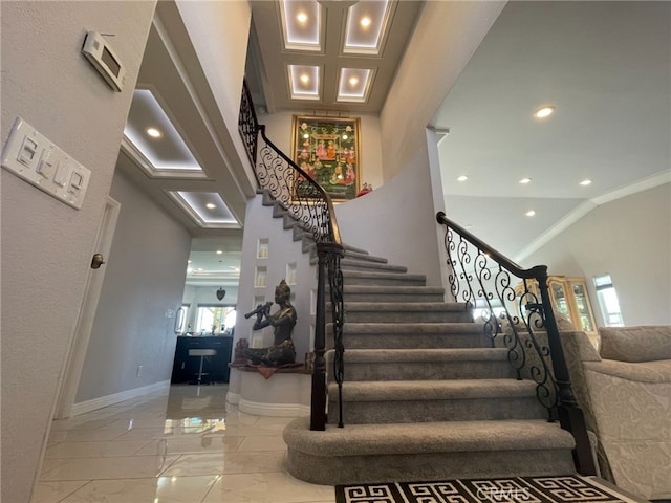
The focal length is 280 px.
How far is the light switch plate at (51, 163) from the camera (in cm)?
82.3
